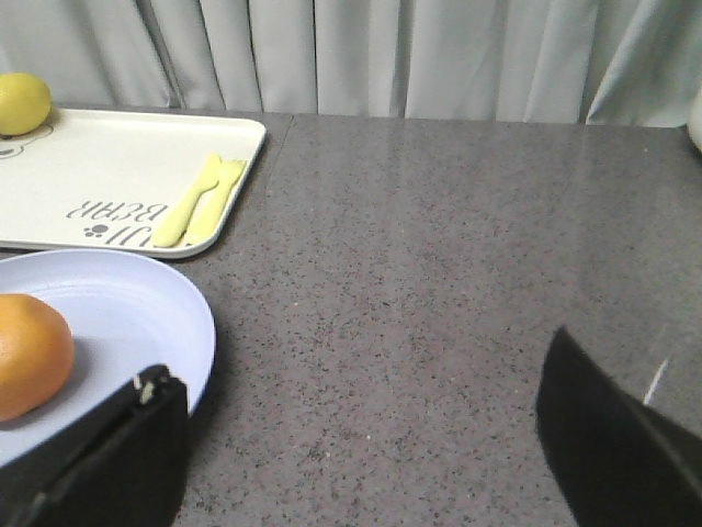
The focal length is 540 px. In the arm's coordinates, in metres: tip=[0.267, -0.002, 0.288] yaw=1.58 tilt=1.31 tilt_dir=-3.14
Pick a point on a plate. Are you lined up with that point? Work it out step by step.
Plate: pixel (133, 303)
Going straight down, the gripper lands: below the picture
Error right in the picture: about -0.158 m
Error up in the picture: about 0.217 m
Picture right, in the arm's axes = (cos(yaw), sin(yaw)) = (cos(1.58), sin(1.58)) = (-0.009, 1.000)
Picture up, in the arm's axes = (-sin(yaw), cos(yaw)) = (-1.000, -0.009)
Move = error right * picture right + error up * picture up = -0.158 * (-0.009, 1.000) + 0.217 * (-1.000, -0.009) = (-0.216, -0.160) m
Target = tip + move = (0.267, -0.002) + (-0.216, -0.160) = (0.051, -0.162) m
Distance to move = sqrt((-0.216)^2 + (-0.160)^2) = 0.269 m
Lined up (within 0.02 m)? 0.269 >= 0.02, so no
